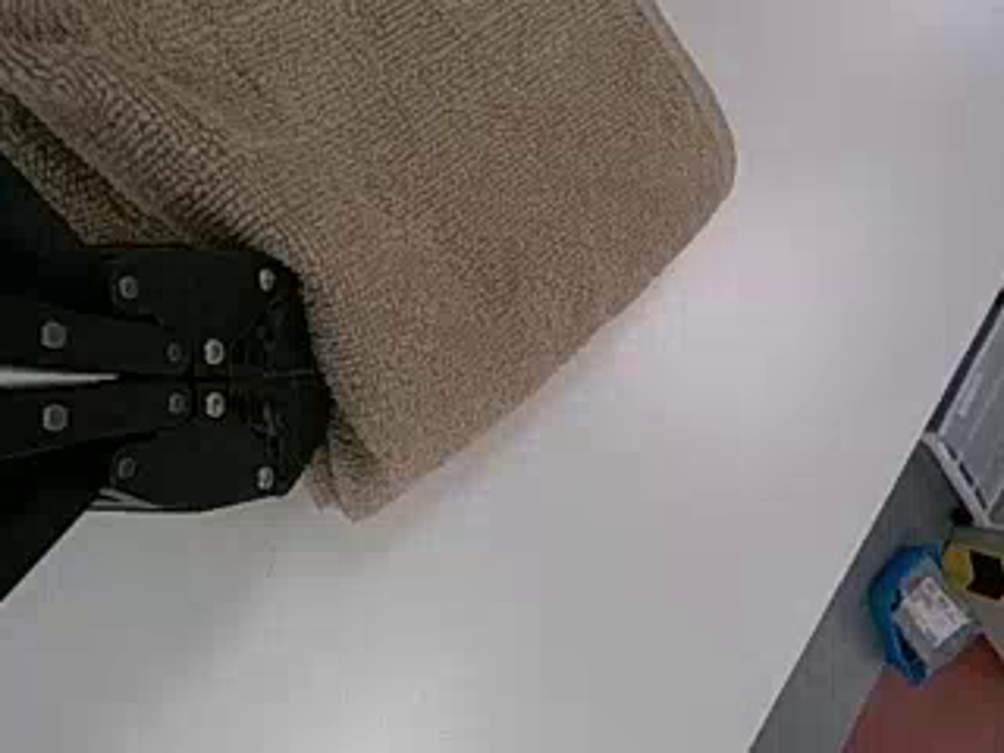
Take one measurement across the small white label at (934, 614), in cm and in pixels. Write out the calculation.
Actual size ~ 13.9 cm
Edges: (911, 591), (953, 633)
Apparent size = sqrt((953 - 911)**2 + (633 - 591)**2) = 59 px
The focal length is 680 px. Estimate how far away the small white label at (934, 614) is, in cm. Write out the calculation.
Distance = focal length * actual size / apparent size = 680 * 13.9 / 59 = 160.2 cm
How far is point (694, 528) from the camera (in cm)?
29.5
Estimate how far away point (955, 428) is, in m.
1.760
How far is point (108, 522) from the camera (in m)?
0.182
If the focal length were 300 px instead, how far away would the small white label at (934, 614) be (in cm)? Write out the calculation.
Distance = focal length * actual size / apparent size = 300 * 13.9 / 59 = 70.7 cm
